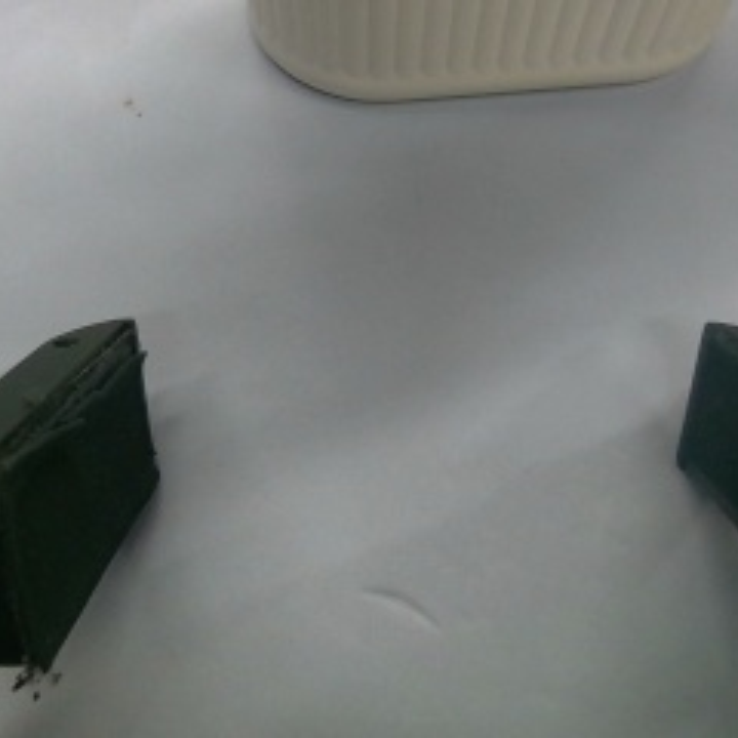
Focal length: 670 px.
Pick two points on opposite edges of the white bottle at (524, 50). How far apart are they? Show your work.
Real span ≈ 8.7 cm
Endpoints: (265, 50), (702, 50)
Span in the image = 702 - 265 = 437 px
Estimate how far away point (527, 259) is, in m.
0.117
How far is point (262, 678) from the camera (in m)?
0.089
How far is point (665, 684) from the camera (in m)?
0.090
